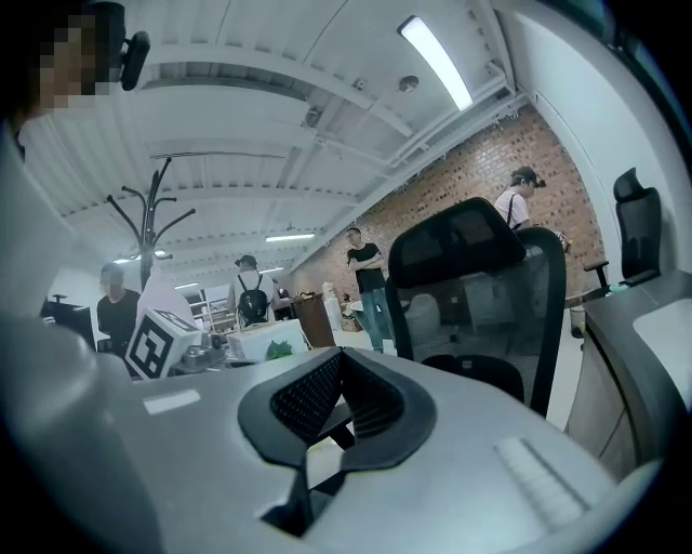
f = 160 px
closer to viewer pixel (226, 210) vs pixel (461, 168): Pixel (461, 168)
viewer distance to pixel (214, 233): 2.92 m
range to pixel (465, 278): 0.35 m
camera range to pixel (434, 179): 2.07 m
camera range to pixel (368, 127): 1.65 m
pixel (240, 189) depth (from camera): 2.01 m
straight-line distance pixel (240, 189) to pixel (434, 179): 2.87 m
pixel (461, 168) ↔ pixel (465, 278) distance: 2.34 m
